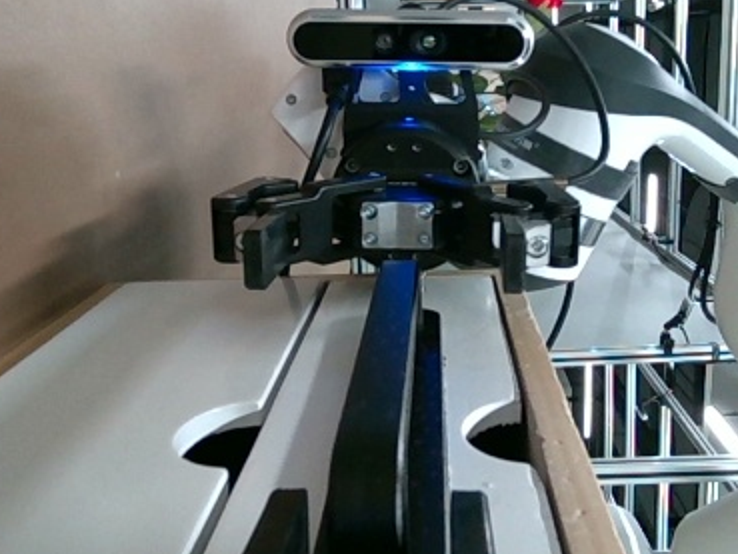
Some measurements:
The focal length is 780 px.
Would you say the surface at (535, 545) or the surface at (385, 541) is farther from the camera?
the surface at (535, 545)
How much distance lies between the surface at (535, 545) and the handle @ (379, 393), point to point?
4.8 cm
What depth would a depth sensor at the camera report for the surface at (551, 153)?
48.0 cm
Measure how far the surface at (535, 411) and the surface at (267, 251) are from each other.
12.0 cm
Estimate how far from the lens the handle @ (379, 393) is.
16.6 cm
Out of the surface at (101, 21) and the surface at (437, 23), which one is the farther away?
the surface at (101, 21)
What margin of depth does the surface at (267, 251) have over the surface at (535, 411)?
6.8 cm
